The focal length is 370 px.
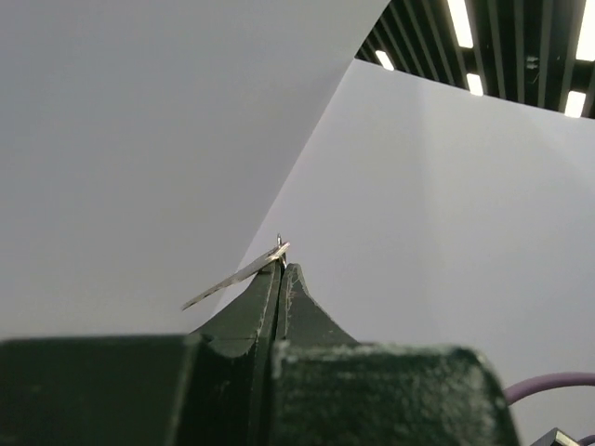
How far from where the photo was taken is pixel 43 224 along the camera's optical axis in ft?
2.14

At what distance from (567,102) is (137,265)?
289.0 centimetres

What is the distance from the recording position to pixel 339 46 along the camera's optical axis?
0.95 meters

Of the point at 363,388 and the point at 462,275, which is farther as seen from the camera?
the point at 462,275

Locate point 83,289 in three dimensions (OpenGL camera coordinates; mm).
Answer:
(-447, -131, -763)

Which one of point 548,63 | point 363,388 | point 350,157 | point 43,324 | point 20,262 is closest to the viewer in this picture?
point 363,388

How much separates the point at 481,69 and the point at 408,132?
6.893 feet

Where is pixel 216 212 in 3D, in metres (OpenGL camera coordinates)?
(-0.200, 0.037, -0.923)

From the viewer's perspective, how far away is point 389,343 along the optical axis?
78.8 cm

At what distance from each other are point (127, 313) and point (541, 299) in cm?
87.7

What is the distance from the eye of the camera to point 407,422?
2.9cm

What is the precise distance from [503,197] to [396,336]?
1.178ft

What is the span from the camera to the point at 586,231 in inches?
24.93

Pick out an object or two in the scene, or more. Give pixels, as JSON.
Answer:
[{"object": "flat silvery key", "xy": [234, 278]}, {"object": "thin wire keyring", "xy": [279, 242]}]

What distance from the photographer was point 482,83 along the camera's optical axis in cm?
263.8

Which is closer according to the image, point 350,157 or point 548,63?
point 350,157

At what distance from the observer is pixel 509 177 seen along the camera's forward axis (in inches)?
28.40

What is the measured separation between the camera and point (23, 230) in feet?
2.08
